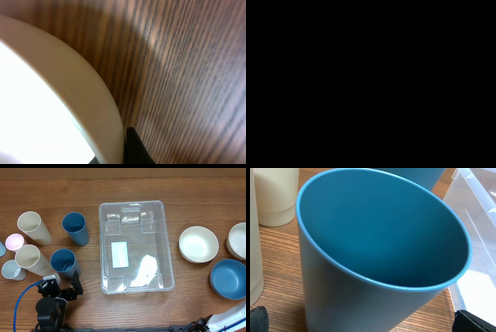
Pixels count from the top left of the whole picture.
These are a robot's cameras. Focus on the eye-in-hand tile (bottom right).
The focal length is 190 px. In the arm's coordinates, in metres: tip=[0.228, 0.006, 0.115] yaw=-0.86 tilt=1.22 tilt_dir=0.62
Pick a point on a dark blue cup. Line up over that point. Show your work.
Dark blue cup: at (378, 255)
Going straight down, the gripper lands at: (360, 316)
Offset right in the picture ≈ 0.022 m
Offset up in the picture ≈ 0.067 m
Picture right, in the arm's axes = (cos(yaw), sin(yaw)) = (cos(-0.86), sin(-0.86)) = (0.652, -0.758)
Picture up, in the arm's axes = (-sin(yaw), cos(yaw)) = (0.758, 0.652)
Move = offset right × picture right + offset up × picture up = 0.022 × (0.652, -0.758) + 0.067 × (0.758, 0.652) = (0.065, 0.027) m
New position = tip + move = (0.228, 0.006) + (0.065, 0.027) = (0.293, 0.033) m
Length of the move = √(0.065² + 0.027²) = 0.070 m
Lined up before moving (within 0.02 m)? 0.070 ≥ 0.02, so no
